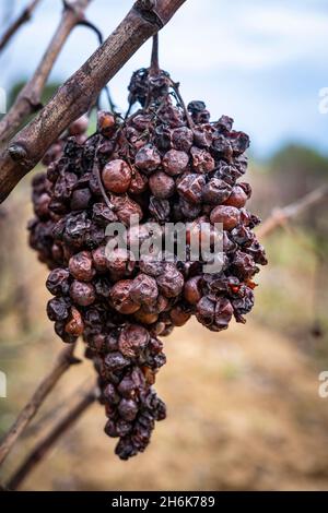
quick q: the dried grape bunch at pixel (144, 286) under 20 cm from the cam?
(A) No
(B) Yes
A
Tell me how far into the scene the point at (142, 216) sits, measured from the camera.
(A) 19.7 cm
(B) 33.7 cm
B
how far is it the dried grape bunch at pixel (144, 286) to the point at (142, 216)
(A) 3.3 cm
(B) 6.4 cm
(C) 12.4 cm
A
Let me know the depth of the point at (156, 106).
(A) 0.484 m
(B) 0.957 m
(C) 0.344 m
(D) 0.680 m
C
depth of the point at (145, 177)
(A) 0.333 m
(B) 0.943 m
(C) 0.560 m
A
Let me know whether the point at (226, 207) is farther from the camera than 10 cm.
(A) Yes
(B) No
A
